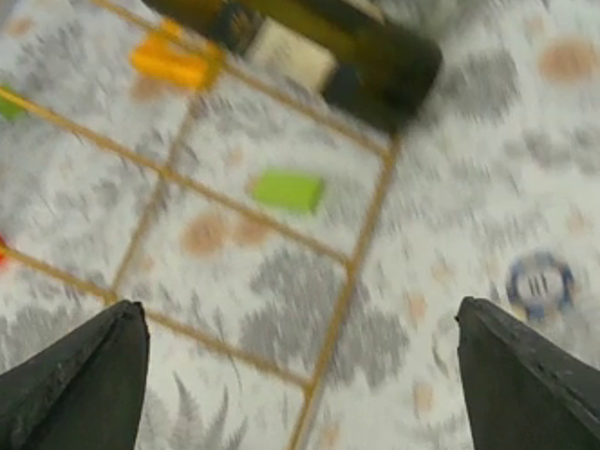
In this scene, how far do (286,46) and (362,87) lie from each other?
0.185ft

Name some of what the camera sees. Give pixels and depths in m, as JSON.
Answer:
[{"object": "rack", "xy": [255, 219], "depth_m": 0.580}, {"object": "dark bottle", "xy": [264, 9], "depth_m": 0.487}]

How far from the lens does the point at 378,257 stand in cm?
52.4

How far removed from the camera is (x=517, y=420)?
4.21 inches

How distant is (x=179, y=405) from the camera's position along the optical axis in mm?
530

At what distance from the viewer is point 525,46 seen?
1.837 ft

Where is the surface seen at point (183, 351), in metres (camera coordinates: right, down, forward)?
(-0.082, 0.089, 0.550)

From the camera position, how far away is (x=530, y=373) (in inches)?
4.01

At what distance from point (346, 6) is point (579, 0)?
0.602 ft

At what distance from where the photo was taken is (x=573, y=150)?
505 millimetres

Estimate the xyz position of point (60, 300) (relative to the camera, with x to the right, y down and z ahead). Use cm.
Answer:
(-18.9, 6.0, 62.0)

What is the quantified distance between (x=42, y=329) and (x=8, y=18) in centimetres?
42.1

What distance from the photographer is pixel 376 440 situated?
46.5 cm

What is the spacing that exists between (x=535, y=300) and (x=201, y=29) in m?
0.268

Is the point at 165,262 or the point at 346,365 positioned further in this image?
the point at 165,262

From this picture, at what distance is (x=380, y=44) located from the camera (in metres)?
0.506

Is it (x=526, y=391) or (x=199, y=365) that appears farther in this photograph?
(x=199, y=365)

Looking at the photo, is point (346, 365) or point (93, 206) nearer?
point (346, 365)
